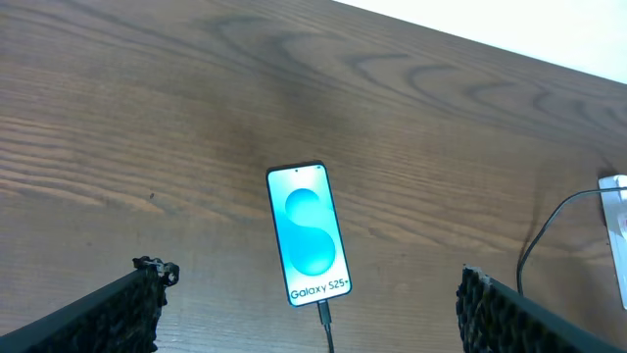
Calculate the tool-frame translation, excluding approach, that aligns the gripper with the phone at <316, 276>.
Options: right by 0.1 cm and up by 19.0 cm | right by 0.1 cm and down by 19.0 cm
right by 0.1 cm and down by 19.0 cm
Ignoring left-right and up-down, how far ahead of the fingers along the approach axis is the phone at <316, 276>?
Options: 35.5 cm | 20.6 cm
20.6 cm
